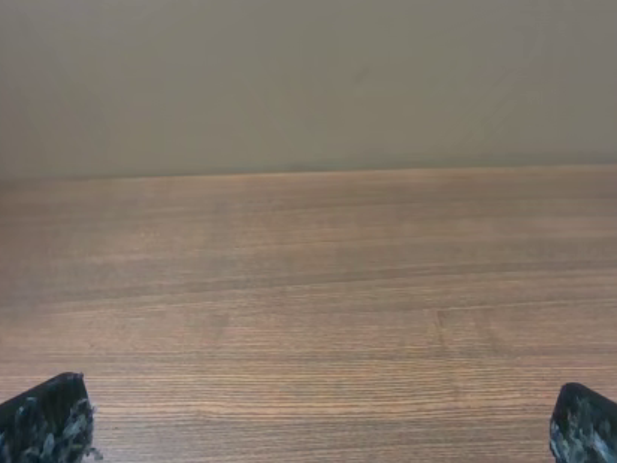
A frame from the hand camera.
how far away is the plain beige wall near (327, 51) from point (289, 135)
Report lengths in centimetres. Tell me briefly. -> Best guess: 11.4 centimetres.
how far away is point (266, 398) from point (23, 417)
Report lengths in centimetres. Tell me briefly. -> Best guess: 25.0 centimetres.
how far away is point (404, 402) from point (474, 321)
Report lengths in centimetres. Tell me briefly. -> Best guess: 9.8 centimetres.
